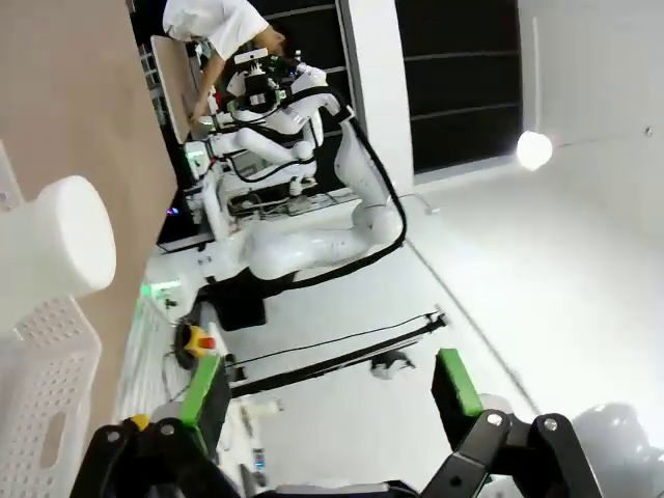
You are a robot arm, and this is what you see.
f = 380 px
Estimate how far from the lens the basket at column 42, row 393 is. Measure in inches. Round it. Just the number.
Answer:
9
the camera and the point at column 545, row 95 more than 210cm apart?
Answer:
Yep
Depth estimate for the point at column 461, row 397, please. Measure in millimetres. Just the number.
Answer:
114
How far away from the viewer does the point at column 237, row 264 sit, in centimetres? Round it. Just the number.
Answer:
100
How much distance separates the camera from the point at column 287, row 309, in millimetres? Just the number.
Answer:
3721
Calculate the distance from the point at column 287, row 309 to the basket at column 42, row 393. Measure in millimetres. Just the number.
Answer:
3536
